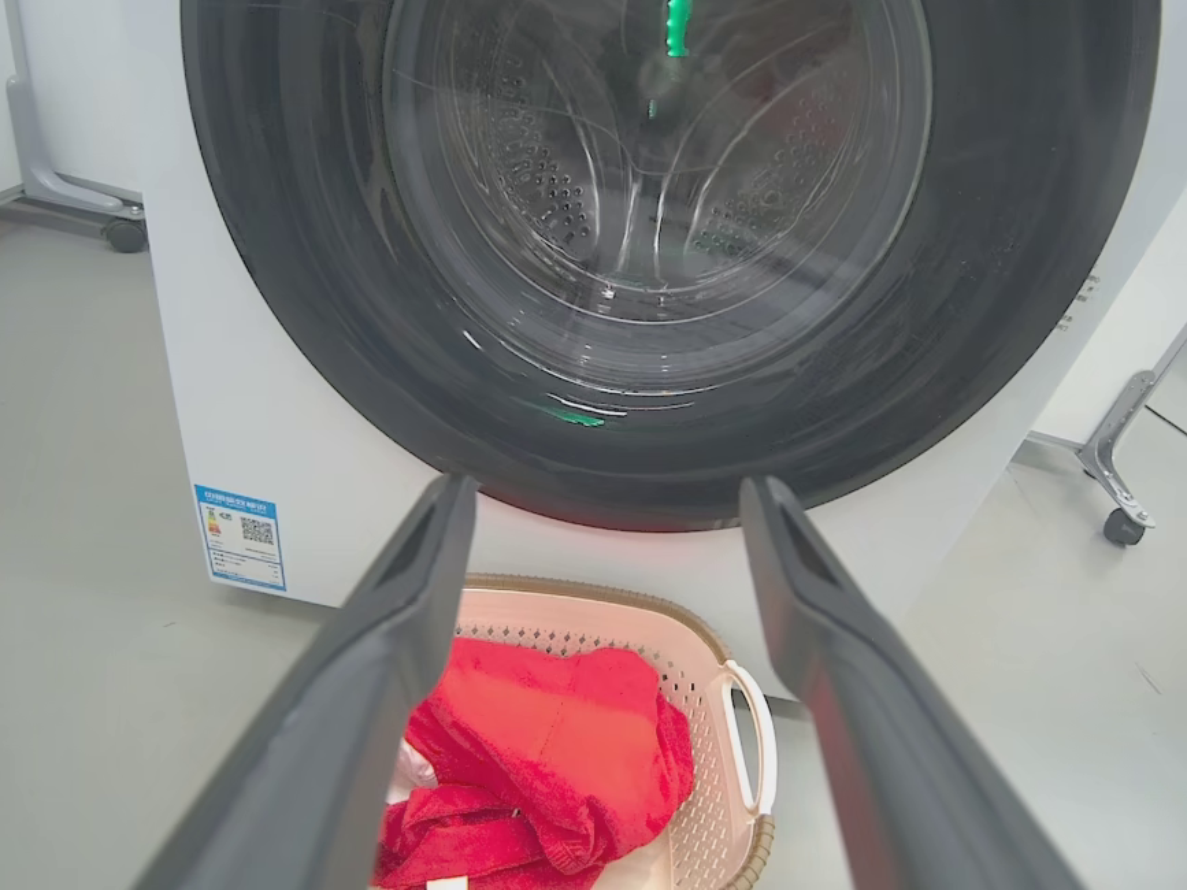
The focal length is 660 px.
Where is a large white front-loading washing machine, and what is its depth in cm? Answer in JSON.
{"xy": [640, 180], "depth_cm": 41.2}
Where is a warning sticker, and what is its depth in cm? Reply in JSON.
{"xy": [238, 518], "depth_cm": 52.9}
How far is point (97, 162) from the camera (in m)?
0.95
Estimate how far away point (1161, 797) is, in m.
0.71
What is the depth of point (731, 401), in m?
0.42
